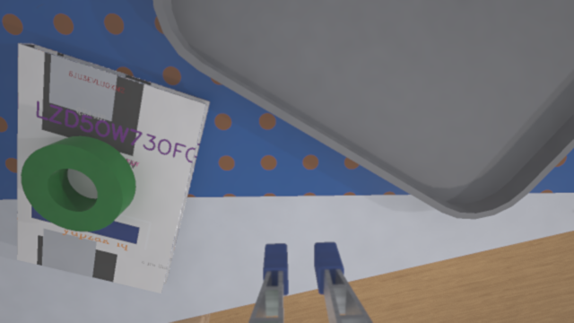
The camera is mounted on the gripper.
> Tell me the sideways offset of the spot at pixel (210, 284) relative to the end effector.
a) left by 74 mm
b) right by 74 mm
a
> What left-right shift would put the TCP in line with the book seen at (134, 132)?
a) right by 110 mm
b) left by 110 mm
b
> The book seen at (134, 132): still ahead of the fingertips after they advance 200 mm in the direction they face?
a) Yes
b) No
b
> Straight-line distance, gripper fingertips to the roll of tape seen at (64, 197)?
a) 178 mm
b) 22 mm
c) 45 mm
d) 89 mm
a
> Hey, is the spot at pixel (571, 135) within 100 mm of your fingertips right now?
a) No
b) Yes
a
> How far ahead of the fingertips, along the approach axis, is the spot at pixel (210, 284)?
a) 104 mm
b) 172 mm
a
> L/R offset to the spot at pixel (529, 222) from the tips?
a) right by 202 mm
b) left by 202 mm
a
